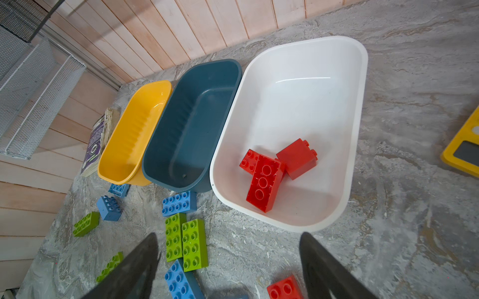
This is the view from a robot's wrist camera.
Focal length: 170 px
If the smaller red lego at (297, 156) were mistakenly moved to exactly where the blue brick at (180, 202) is, would it shift to the left or right? Left
If the smaller red lego at (297, 156) and the blue brick at (180, 202) traded places in a tray, with the smaller red lego at (297, 156) moving to where the blue brick at (180, 202) is, which way in the image would the smaller red lego at (297, 156) move, right or left? Left
